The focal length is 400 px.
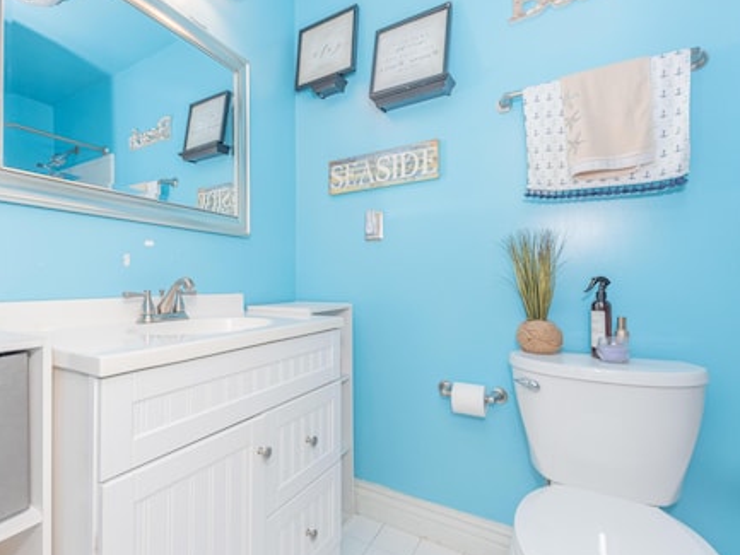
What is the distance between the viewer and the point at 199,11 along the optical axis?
4.24ft

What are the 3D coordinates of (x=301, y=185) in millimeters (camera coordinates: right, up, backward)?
(-330, 422, -1777)

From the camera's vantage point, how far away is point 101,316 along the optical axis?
3.16ft

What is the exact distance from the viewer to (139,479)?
63 centimetres

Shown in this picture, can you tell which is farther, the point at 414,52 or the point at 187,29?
the point at 414,52

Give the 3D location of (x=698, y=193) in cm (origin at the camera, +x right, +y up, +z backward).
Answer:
(88, 23, -121)

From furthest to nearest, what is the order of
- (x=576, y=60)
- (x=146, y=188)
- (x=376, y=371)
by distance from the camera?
(x=376, y=371)
(x=576, y=60)
(x=146, y=188)

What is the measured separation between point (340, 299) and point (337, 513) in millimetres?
790

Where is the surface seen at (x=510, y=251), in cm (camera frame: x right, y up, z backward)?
(45, 9, -139)

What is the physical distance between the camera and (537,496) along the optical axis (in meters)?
1.06

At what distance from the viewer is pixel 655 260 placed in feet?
4.08

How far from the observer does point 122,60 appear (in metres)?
1.07

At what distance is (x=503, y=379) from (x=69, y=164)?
1.46 meters

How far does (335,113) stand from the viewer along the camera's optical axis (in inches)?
66.7

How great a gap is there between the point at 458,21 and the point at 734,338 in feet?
4.26

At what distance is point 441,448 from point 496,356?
1.34 feet

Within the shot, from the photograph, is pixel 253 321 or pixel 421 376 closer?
pixel 253 321

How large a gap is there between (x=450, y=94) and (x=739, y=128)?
80cm

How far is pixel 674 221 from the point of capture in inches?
48.4

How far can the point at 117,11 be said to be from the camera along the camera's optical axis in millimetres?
1043

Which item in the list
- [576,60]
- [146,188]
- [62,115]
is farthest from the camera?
[576,60]

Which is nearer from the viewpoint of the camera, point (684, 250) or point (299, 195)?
point (684, 250)

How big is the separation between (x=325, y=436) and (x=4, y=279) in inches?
35.5
